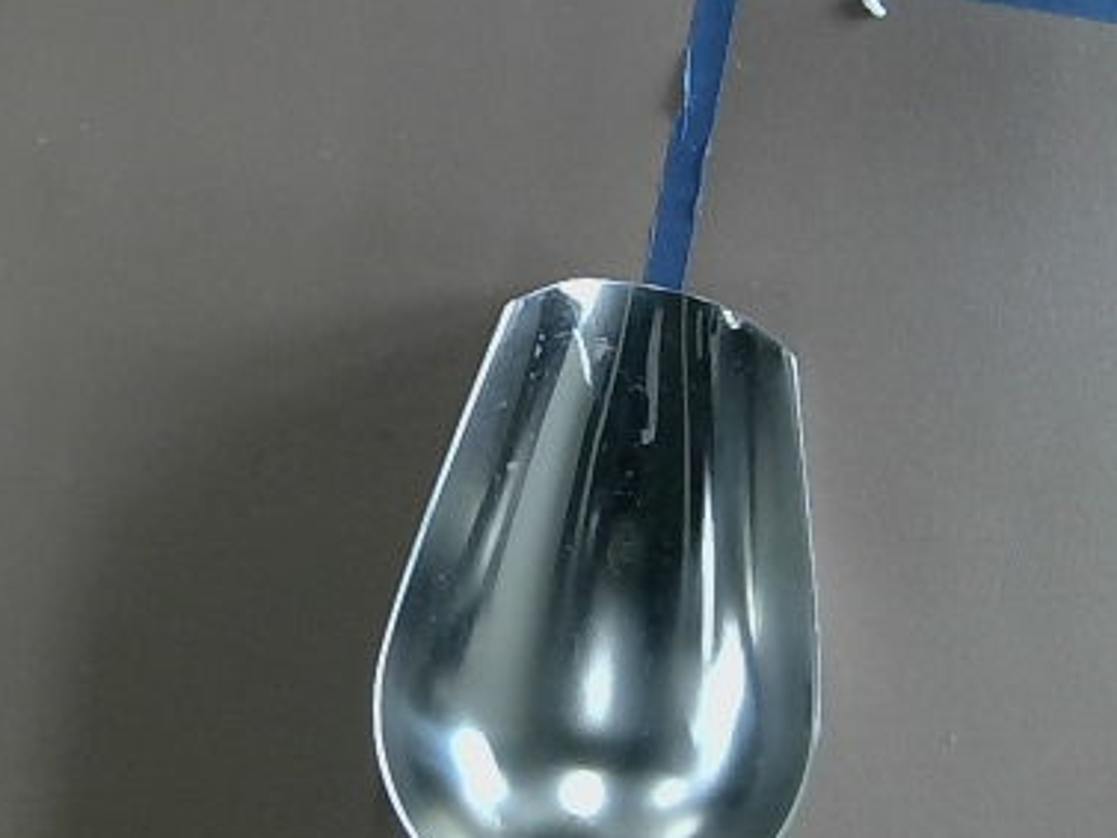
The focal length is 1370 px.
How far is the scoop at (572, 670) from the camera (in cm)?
31.2
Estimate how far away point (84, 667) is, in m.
0.346
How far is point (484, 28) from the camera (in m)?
0.345
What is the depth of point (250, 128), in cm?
34.7
